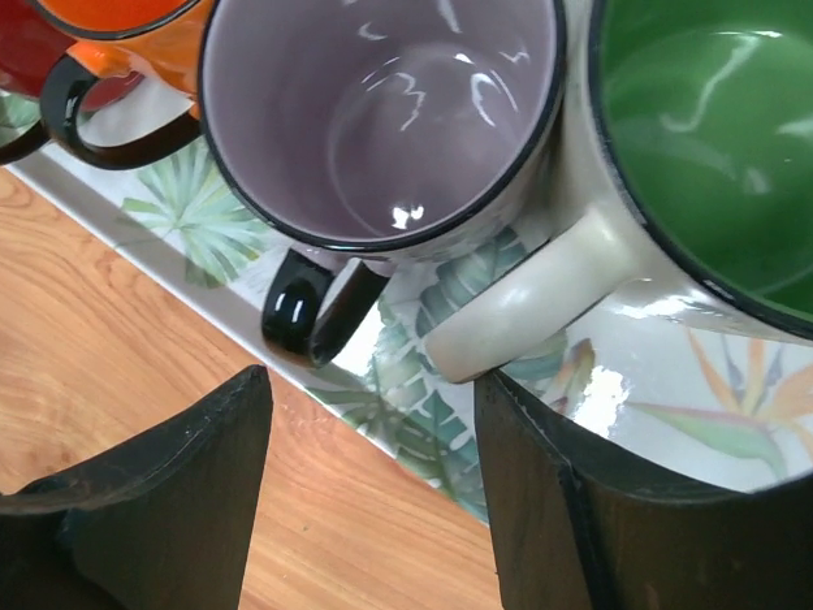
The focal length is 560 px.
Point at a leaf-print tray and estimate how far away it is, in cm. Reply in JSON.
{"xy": [740, 409], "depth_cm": 18.9}
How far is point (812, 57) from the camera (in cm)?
17.9
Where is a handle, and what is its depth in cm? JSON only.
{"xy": [307, 337], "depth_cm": 14.9}
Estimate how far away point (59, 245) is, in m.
0.26
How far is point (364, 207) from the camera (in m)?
0.21
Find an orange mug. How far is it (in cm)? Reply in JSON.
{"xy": [138, 35], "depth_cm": 14.7}
